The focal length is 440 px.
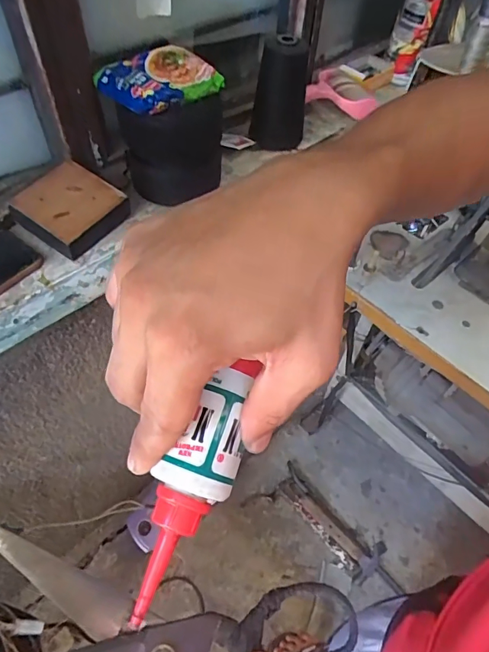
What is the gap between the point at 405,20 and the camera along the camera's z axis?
2.467ft

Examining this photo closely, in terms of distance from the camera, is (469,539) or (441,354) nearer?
(441,354)

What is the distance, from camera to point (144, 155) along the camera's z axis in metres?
0.57

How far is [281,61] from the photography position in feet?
2.03

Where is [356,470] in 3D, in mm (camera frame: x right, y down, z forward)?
(368, 475, 1448)

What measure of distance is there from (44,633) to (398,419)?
2.597 ft

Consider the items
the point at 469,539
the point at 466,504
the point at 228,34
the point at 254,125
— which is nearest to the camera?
the point at 228,34

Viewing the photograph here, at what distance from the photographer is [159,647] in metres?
0.19

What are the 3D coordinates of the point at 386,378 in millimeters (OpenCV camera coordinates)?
(327, 122, 1009)

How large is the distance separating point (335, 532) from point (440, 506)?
35.5 cm

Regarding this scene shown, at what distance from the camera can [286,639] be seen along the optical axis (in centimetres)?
114.2

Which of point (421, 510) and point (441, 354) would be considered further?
point (421, 510)

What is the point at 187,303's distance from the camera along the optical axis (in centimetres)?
15.4

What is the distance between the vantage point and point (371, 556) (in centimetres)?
127.4

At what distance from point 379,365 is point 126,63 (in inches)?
31.62

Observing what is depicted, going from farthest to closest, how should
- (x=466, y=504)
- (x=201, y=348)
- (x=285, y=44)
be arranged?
1. (x=466, y=504)
2. (x=285, y=44)
3. (x=201, y=348)

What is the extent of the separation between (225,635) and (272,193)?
19.9cm

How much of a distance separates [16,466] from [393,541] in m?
1.09

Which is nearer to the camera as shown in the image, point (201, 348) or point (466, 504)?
point (201, 348)

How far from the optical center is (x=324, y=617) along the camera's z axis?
1.19 metres

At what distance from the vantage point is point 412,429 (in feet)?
3.36

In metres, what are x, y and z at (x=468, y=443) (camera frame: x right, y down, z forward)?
(0.470, 0.247, 0.921)

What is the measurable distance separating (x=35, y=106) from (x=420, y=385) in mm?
831
